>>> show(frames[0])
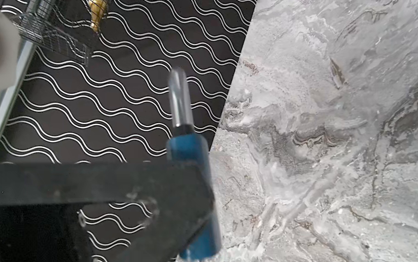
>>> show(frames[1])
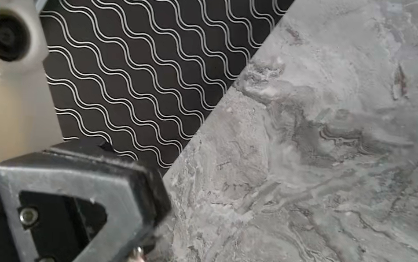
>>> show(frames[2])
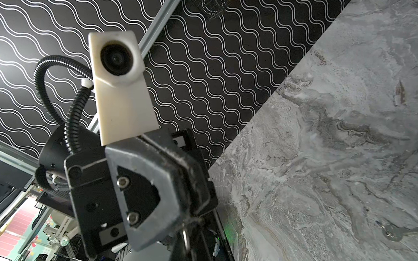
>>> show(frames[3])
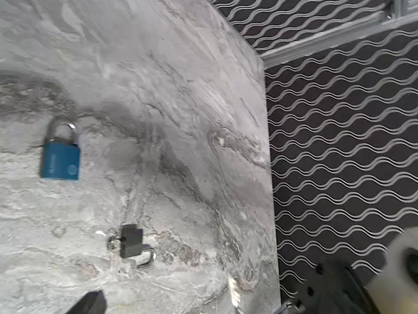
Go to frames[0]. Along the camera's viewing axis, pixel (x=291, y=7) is 49.7cm out.
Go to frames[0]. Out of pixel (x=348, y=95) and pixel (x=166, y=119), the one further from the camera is pixel (x=166, y=119).
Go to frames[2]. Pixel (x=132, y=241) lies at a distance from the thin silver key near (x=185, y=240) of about 4.5cm.
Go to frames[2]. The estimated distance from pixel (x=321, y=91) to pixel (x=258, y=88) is 22.7cm.
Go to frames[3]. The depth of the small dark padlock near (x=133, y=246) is 35.6cm.
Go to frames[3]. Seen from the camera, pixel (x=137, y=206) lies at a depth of 38.1cm.
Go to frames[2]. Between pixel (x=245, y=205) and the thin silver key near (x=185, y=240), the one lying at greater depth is pixel (x=245, y=205).
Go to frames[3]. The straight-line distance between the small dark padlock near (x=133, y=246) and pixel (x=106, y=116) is 16.3cm.
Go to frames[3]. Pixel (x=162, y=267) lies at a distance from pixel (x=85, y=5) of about 35.4cm.
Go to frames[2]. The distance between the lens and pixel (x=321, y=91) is 47.1cm.
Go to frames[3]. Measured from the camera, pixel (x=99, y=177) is 33.7cm away.
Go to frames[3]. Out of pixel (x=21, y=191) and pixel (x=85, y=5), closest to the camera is pixel (x=21, y=191).
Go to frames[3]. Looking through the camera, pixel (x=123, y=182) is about 36.6cm away.
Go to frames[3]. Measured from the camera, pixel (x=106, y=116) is 35.4cm away.
